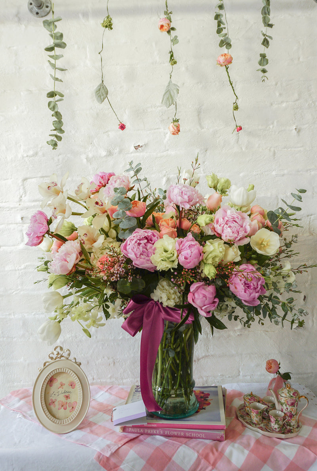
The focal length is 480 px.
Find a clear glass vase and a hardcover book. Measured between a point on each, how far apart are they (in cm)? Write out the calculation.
Clear glass vase: pixel (174, 373), depth ≈ 122.5 cm
Hardcover book: pixel (187, 425), depth ≈ 119.2 cm
Offset in the image plane ≈ 12.2 cm
Depth offset = 122.5 − 119.2 = 3.3 cm
Total distance = √(offset in the image plane² + depth offset²) = √(12.2² + 3.3²) = 12.6 cm
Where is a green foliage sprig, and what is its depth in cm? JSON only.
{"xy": [54, 92], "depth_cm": 132.2}
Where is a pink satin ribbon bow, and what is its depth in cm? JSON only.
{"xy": [149, 338], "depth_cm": 117.2}
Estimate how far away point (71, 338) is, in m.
1.535
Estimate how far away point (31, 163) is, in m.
1.533
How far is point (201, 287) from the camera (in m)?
1.083
